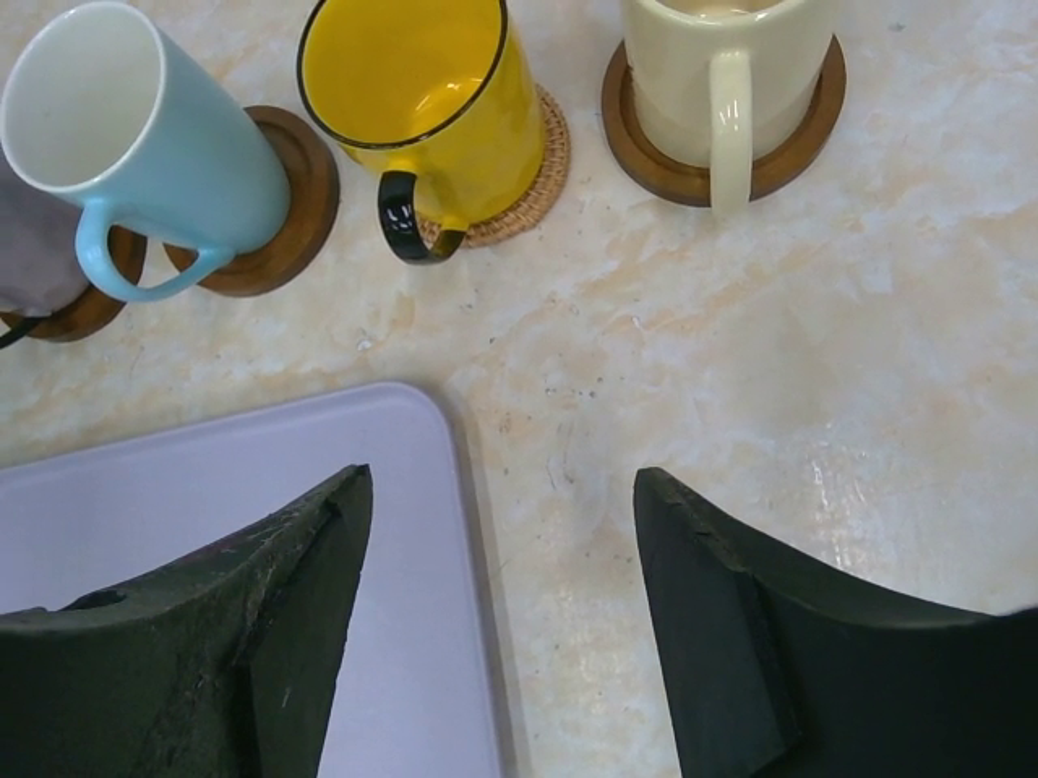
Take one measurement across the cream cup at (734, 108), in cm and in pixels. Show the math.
Actual span: about 7.1 cm
Edge pixels: (636, 108), (808, 108)
Span in pixels = 808 - 636 = 172 px
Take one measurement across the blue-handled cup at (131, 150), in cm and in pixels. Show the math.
Actual span: about 7.9 cm
Edge pixels: (62, 198), (221, 89)
Span in pixels = sqrt((221 - 62)^2 + (198 - 89)^2) = 193 px
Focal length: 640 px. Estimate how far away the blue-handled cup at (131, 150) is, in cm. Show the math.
Distance = focal length * actual span / span in pixels = 640 * 7.9 / 193 = 26.2 cm
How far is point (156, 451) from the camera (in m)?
0.347
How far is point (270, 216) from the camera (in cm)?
32.6
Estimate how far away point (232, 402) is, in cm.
34.2
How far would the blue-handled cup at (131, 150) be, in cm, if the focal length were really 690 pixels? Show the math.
Distance = focal length * actual span / span in pixels = 690 * 7.9 / 193 = 28.2 cm
